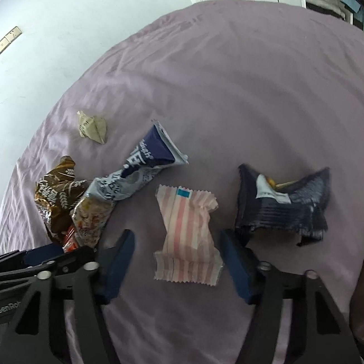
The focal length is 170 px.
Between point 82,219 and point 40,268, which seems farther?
point 82,219

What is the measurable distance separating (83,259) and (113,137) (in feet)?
0.437

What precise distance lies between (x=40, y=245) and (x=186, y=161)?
21.7 cm

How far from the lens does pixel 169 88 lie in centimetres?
18.6

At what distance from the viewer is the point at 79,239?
13.3 centimetres

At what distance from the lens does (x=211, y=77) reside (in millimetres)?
174

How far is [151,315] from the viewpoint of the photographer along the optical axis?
0.334ft

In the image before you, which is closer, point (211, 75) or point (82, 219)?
point (82, 219)

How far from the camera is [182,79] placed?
0.187 m

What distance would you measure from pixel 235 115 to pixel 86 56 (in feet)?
3.675

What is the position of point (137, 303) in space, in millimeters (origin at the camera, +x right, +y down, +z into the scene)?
(-35, 95, 108)

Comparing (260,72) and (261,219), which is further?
(260,72)

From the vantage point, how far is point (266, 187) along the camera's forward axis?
3.82 inches

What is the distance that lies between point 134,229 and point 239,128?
0.124 m

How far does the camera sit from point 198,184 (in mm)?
132

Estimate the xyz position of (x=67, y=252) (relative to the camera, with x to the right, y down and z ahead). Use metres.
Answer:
(-0.084, 0.051, 0.098)

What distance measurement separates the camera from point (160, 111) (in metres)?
0.174
